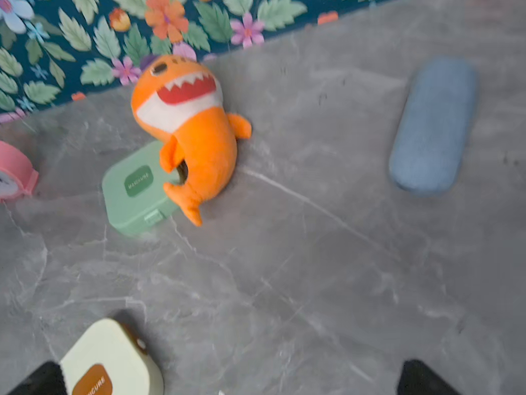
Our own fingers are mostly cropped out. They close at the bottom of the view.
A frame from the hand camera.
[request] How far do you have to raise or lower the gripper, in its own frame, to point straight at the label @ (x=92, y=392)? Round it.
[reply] Down 22 cm
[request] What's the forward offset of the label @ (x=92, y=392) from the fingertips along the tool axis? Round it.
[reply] Approximately 15 cm
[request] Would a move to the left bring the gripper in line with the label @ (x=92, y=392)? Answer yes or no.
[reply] Yes
